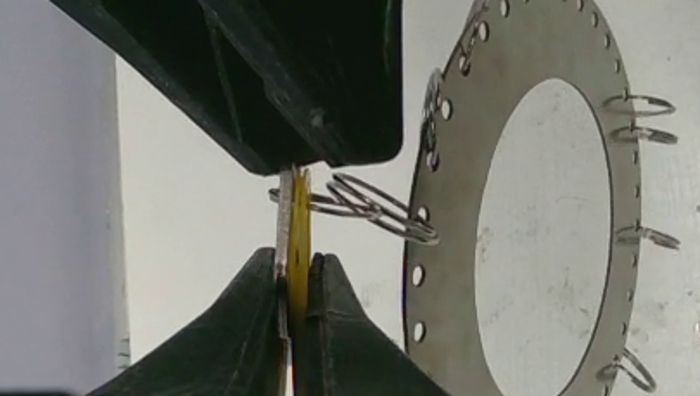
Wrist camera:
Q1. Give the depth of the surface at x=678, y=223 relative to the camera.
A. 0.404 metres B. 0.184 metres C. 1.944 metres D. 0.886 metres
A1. A

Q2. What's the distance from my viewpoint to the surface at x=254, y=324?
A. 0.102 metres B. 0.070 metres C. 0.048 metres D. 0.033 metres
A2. A

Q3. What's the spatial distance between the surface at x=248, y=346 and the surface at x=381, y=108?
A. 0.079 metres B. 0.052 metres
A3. B

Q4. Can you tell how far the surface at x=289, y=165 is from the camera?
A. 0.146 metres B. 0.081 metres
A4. A

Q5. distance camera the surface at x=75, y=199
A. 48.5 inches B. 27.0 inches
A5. B

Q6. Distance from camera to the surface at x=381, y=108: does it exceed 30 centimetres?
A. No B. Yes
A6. A

